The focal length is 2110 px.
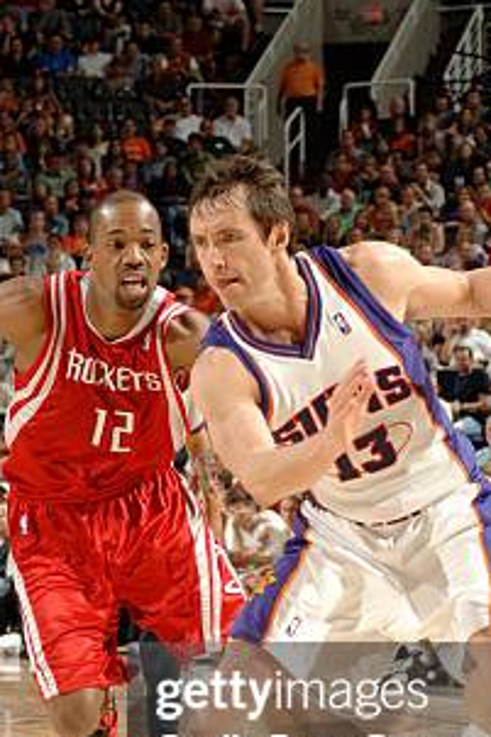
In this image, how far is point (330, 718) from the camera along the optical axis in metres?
4.97

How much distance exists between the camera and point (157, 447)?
5242mm

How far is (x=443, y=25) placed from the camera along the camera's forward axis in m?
20.6

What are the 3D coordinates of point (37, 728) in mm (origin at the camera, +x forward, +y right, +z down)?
(8387, -830, 1440)

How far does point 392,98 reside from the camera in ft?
64.4

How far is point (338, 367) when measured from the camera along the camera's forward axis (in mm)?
4466

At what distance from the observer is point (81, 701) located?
16.7 feet

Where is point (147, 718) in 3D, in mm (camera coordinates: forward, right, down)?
(8164, -380, 1363)

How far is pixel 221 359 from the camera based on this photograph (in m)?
4.38

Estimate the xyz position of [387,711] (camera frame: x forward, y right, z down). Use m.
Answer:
(7.13, 0.48, 1.16)

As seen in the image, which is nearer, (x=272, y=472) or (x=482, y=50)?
(x=272, y=472)

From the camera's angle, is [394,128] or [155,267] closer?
[155,267]

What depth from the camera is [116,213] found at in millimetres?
4963

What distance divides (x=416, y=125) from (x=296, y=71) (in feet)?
4.58

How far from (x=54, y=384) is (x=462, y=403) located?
7440 mm

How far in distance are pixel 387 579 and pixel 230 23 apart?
51.2ft

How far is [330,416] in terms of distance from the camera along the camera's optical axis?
385 cm

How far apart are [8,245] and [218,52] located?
15.4ft

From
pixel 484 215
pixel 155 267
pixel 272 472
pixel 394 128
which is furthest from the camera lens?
pixel 394 128

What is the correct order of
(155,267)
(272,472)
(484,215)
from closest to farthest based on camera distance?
(272,472), (155,267), (484,215)

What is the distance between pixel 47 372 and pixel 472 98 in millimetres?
13322

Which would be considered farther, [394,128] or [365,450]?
[394,128]

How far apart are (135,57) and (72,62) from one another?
577 millimetres
